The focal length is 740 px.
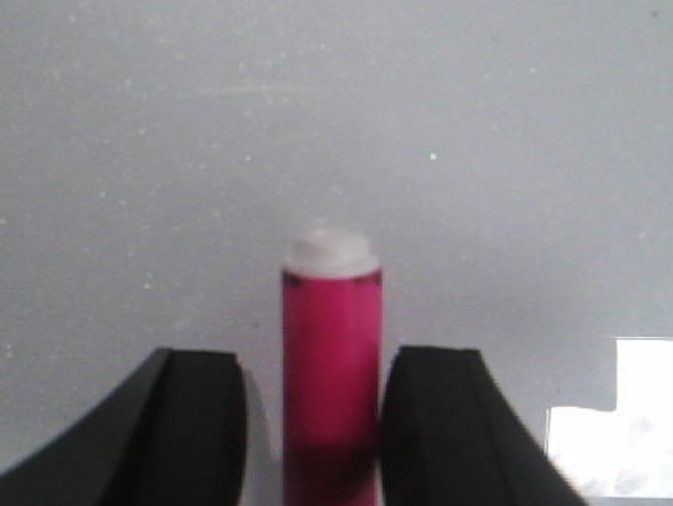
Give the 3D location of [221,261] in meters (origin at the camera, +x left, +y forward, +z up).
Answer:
(0.020, 0.128, -0.001)

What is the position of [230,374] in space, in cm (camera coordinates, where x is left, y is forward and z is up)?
(1.5, 10.6, -1.7)

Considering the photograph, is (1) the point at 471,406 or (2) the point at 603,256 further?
(2) the point at 603,256

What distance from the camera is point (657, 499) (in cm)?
13.7

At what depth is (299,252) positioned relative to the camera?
0.406 ft

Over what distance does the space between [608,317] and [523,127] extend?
36 mm

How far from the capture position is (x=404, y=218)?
128mm

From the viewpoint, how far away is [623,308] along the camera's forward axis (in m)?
0.131

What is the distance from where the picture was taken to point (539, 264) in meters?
0.130

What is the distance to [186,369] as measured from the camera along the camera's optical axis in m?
0.107

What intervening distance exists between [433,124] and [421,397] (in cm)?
4.8

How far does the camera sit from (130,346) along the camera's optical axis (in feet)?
0.428

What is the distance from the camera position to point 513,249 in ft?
0.424

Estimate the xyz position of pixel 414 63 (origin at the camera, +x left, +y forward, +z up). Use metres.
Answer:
(-0.013, 0.124, 0.032)

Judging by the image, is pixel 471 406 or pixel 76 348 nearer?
pixel 471 406

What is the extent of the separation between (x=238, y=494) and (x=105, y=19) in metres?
0.078

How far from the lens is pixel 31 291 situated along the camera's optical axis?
0.422 feet

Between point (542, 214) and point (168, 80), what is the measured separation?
0.067m

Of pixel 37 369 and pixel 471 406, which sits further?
pixel 37 369

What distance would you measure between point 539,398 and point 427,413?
43mm

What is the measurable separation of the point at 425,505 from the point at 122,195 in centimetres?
7.3
